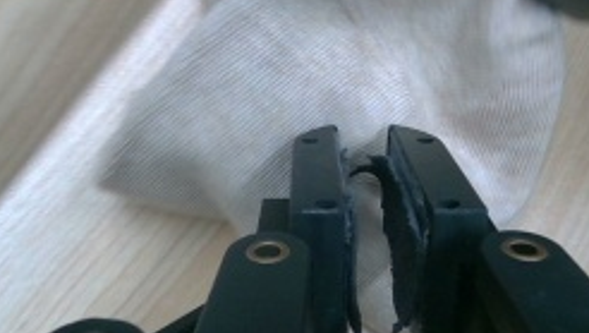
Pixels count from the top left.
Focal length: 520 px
Prompt: I'd like to know the distance between the surface at column 250, row 159 and the surface at column 149, row 17. (in centimeters)
Response: 6.4

Prompt: Can you tell if the surface at column 257, row 279 is closer to the camera than the surface at column 149, row 17? Answer yes or no.
Response: Yes

Prompt: Give me the depth of the surface at column 427, row 250. (in centimeters)
Response: 7.4

Prompt: What distance is the surface at column 39, row 238 from the camera at in centimeters?
Response: 12.0

Prompt: What's the z-distance of the surface at column 281, row 41 from the camera in centimeters?
Response: 9.0

Prompt: What distance separates the surface at column 458, row 75 from the camera in centimeters?
Response: 9.6

